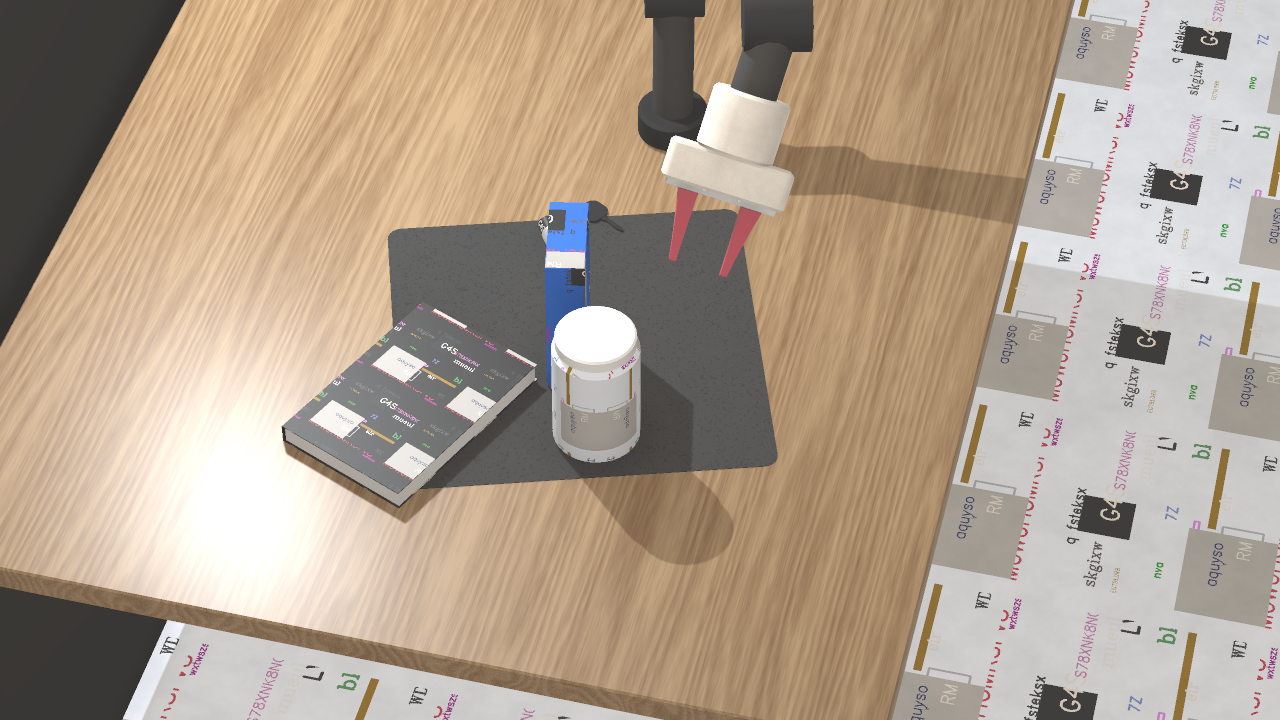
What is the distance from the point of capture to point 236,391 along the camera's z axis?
136.08 inches

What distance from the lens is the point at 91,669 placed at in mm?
4036

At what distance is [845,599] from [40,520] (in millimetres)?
786

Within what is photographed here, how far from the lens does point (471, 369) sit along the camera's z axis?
11.312 ft

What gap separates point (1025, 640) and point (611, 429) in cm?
109.9

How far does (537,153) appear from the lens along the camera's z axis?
12.158 ft

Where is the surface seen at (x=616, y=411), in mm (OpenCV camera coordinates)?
(-23, 50, 3336)

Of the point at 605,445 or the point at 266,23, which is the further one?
the point at 266,23

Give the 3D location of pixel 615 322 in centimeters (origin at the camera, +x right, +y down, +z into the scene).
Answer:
(-2.4, -3.6, 332.5)

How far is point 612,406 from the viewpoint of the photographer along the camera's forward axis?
3.33 m

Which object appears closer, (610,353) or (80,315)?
(610,353)

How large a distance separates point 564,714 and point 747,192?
49.13 inches

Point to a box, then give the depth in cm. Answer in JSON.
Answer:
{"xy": [566, 266], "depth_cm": 334.2}

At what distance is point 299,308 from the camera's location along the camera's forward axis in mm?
3539

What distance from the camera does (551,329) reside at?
133.92 inches

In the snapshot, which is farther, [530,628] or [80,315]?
[80,315]

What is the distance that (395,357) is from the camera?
3459 mm

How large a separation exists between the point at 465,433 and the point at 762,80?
0.53 meters

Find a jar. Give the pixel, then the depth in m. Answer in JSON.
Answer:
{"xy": [596, 384], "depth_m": 3.302}
